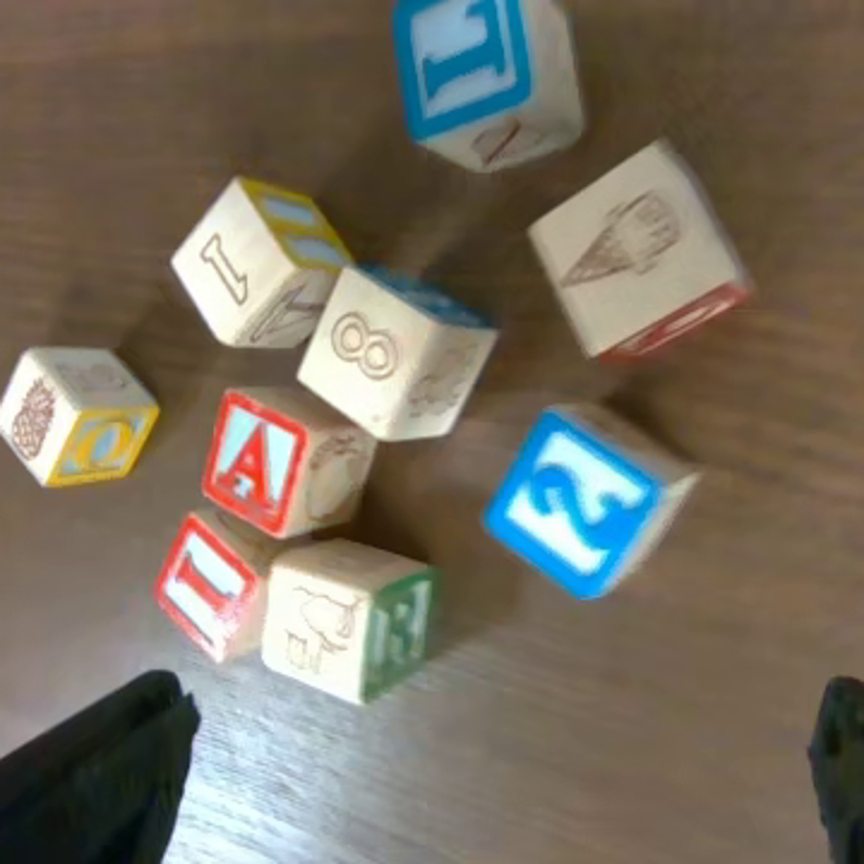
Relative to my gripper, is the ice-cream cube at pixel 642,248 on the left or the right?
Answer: right
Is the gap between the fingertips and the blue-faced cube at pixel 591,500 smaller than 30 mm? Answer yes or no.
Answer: no
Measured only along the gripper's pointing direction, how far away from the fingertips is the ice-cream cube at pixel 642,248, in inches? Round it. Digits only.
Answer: 3
